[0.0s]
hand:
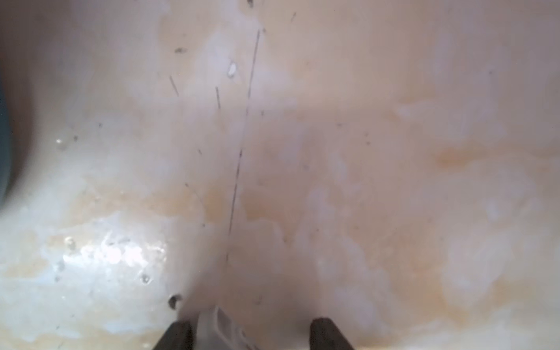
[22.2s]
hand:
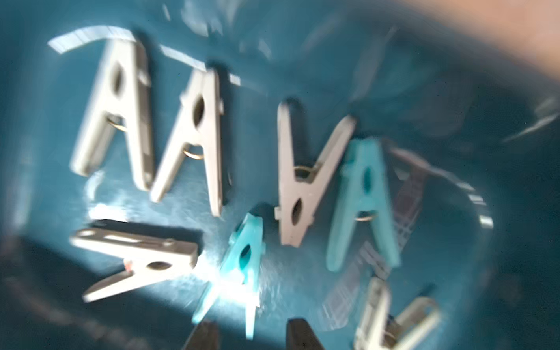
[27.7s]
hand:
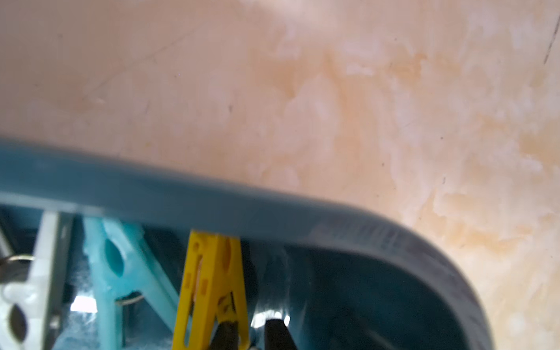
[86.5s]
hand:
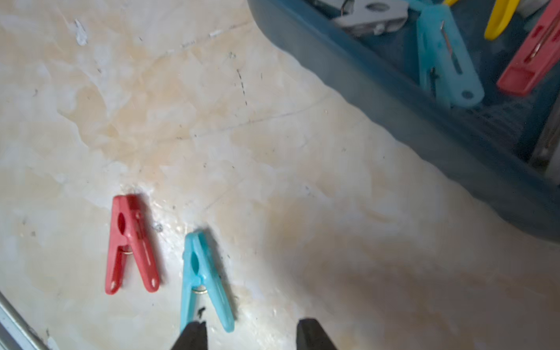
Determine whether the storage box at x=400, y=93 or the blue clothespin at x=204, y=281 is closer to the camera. the storage box
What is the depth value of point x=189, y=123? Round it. 6 in
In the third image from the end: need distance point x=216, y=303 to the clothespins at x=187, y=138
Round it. 3 in
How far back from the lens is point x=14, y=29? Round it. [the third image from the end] 3 in
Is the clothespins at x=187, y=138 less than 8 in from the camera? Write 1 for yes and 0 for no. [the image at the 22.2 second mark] 1
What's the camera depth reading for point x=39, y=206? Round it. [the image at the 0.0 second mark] 3 in
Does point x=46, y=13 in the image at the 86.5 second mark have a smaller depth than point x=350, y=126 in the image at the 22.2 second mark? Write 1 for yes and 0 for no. 0
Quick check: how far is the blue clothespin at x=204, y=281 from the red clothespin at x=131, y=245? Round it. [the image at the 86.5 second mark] 2 in
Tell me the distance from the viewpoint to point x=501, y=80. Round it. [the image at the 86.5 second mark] 6 in
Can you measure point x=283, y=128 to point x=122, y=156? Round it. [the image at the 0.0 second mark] 2 in
